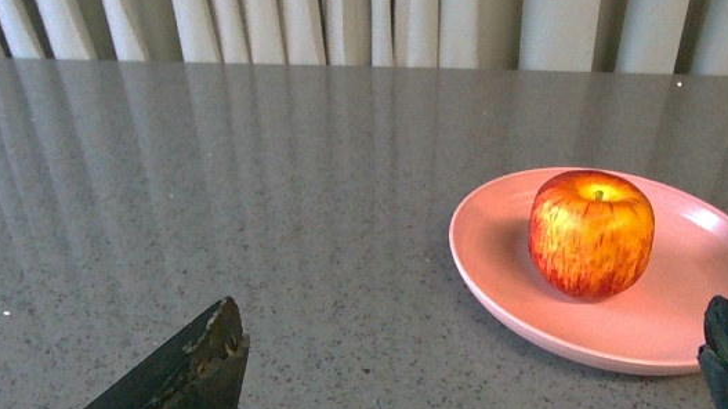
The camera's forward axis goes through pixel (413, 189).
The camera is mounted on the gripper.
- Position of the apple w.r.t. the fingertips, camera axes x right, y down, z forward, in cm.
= 8.4, -0.4, 19.0
